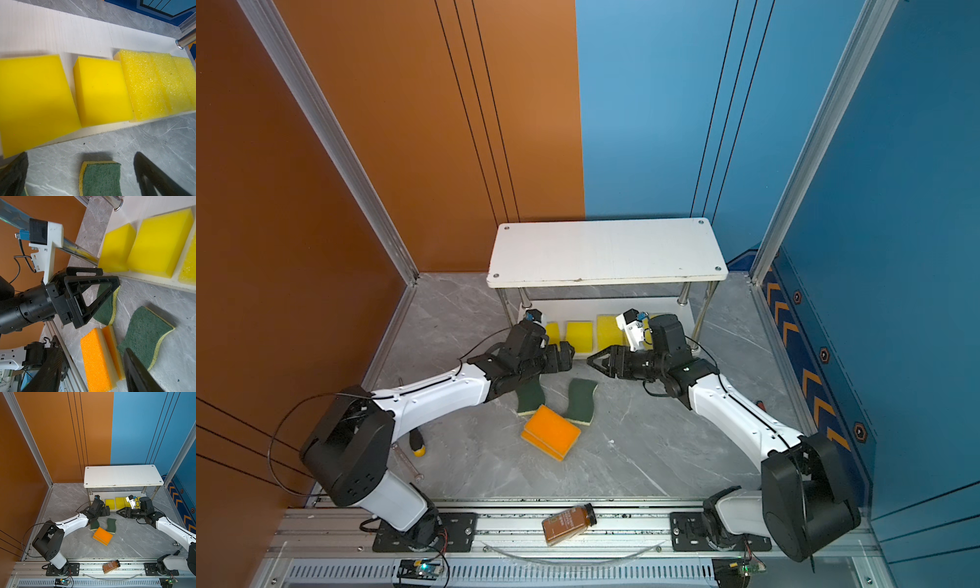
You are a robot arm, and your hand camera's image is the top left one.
How far in front of the end effector tip, along its axis, is the yellow sponges at 33,101? A rough figure will do.
3cm
vertical gripper-frame offset to the yellow sponges at 33,101? A rough figure will do.
4cm up
Is the yellow sponges at 33,101 leftward or rightward of the gripper?
left
